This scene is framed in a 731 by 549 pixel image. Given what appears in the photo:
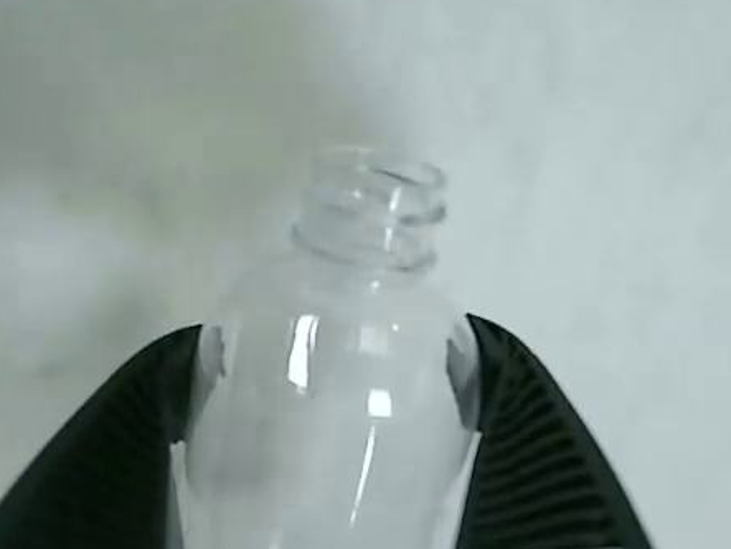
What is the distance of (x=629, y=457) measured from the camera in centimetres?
17.8

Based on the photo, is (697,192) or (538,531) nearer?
(538,531)

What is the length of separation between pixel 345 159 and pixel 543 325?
5.7 cm

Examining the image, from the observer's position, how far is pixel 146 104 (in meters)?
0.134

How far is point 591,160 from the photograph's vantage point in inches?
5.73

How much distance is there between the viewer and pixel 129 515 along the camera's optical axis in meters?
0.093

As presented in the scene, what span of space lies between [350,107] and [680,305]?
0.273ft

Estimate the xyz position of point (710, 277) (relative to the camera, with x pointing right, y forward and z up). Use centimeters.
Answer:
(7.3, 15.9, -0.1)

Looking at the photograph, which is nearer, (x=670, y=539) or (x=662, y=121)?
(x=662, y=121)

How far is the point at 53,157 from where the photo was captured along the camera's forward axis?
0.136 meters

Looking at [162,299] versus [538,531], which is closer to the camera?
[538,531]

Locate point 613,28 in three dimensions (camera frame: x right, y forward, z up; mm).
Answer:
(45, 135, 44)

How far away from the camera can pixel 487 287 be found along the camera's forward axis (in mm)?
155

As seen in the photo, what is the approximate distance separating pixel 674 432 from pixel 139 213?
13.0 centimetres

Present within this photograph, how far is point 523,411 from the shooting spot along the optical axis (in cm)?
11.3

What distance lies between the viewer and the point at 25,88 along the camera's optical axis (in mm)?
131

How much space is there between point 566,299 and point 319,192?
5.8cm

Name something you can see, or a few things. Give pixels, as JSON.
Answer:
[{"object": "open-necked clear bottle", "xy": [337, 449]}]
